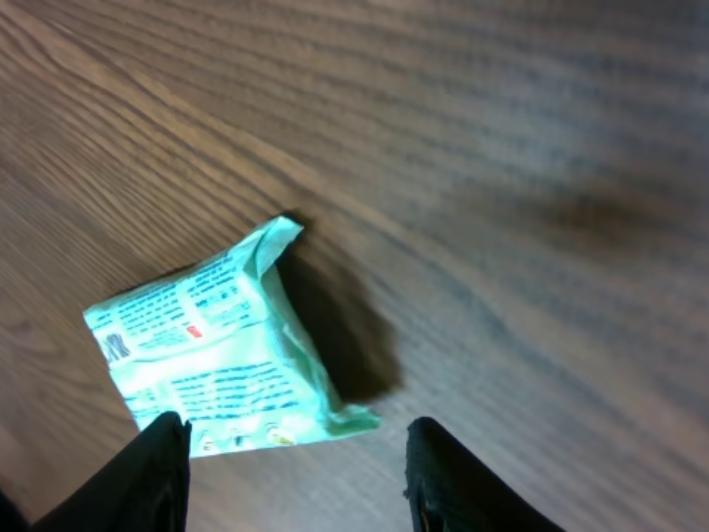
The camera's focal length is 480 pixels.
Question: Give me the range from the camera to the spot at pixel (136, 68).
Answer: Depth: 0.17m.

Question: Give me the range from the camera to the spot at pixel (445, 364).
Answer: Depth: 0.15m.

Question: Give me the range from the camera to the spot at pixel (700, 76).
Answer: Depth: 0.10m.

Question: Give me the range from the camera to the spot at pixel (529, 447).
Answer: Depth: 0.15m.

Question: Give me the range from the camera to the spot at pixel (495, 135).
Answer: Depth: 0.12m.

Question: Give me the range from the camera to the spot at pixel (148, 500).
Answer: Depth: 0.06m.

